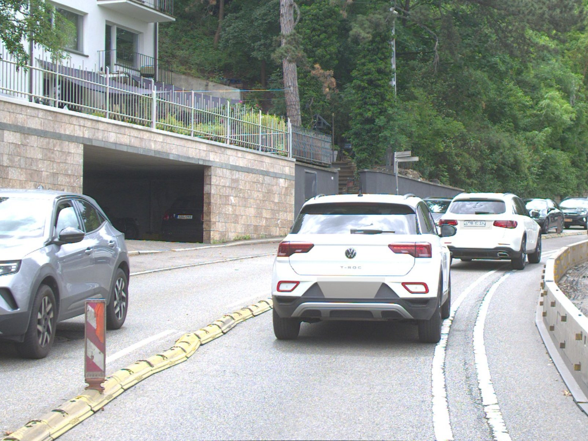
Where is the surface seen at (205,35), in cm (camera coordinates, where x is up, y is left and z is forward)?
(869, 419, 5962)

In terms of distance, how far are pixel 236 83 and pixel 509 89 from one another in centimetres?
1676

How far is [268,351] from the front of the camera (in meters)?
12.6

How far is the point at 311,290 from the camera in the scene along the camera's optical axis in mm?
12335

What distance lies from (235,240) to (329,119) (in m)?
12.9

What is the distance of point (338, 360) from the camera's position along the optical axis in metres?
12.0

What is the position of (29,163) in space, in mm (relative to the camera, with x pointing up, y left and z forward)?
(1221, 5680, 27059)

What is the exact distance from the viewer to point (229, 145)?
1397 inches

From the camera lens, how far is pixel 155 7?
164 feet

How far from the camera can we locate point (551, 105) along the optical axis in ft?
219

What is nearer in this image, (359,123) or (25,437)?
(25,437)

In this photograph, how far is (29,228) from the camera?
45.7ft

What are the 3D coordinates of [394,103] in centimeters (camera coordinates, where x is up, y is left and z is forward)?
(426, -367, 4613)

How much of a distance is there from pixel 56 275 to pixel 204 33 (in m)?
49.0

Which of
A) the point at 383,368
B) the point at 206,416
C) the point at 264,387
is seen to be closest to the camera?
the point at 206,416

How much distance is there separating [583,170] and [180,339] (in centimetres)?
6125

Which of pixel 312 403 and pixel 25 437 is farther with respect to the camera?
pixel 312 403

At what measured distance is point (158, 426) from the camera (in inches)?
332

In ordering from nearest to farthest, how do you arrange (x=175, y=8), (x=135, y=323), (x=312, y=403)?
(x=312, y=403) < (x=135, y=323) < (x=175, y=8)

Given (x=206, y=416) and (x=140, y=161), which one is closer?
(x=206, y=416)

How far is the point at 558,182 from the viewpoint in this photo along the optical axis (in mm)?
67709

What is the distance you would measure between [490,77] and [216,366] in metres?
55.9

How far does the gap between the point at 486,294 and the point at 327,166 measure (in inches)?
874
